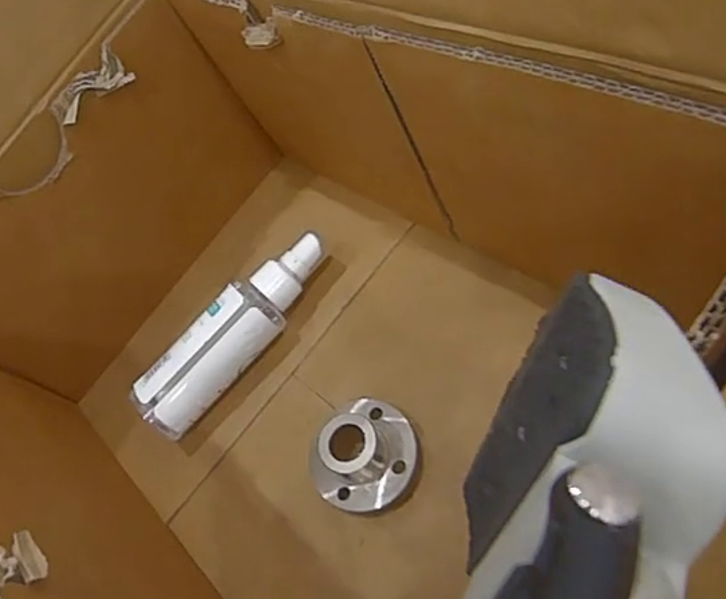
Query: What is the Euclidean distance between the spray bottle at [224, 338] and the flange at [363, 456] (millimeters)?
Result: 98
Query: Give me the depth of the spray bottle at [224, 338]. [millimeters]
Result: 338
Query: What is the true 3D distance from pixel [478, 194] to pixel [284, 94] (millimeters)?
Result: 117
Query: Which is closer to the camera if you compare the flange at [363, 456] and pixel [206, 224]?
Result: flange at [363, 456]
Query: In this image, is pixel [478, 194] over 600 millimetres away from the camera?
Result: No
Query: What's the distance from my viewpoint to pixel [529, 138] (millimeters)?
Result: 226
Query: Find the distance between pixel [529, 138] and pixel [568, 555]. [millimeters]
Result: 173
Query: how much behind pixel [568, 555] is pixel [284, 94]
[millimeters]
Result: 256
